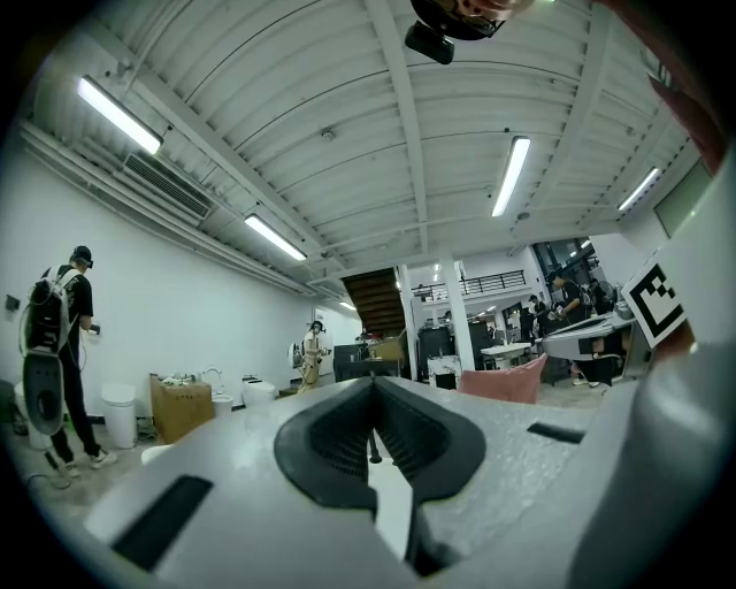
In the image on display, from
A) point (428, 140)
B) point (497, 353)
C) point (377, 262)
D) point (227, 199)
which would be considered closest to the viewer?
point (428, 140)

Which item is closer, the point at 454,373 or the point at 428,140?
the point at 428,140

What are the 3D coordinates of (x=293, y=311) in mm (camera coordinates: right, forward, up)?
(-1988, 4282, -544)

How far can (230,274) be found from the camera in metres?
2.701

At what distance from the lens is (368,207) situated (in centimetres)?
233.5

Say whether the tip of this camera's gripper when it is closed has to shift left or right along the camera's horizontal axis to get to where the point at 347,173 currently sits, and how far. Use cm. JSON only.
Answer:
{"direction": "left", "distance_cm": 26.6}

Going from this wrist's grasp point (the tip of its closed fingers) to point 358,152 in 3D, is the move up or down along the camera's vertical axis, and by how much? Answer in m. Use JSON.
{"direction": "up", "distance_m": 1.499}

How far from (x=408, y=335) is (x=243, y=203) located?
137.07 inches

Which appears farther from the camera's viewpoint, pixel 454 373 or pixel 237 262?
pixel 237 262

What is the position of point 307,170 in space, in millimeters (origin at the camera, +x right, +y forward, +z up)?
(-707, 1672, 1355)

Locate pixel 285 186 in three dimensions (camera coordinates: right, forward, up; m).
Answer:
(-1.039, 1.828, 1.277)

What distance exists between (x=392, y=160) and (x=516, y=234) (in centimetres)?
301.7

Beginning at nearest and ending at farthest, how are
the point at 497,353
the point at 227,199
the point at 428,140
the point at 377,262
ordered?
the point at 428,140
the point at 227,199
the point at 497,353
the point at 377,262

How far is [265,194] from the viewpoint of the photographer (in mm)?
1679

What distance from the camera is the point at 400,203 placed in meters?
2.282

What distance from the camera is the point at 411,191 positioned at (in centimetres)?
208.8

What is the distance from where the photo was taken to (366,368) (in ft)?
8.602

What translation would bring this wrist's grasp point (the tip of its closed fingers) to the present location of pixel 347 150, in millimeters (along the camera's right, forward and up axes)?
(-238, 1385, 1504)

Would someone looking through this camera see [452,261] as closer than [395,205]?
No

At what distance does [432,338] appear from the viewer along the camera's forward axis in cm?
303.3

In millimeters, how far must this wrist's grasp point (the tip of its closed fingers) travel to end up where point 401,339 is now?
3270

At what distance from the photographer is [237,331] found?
267.2 cm

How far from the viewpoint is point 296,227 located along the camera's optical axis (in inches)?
91.30

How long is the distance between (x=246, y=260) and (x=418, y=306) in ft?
13.131

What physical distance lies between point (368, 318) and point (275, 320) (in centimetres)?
254.3

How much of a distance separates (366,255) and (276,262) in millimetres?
1971

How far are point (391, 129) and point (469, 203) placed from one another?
5.353 ft
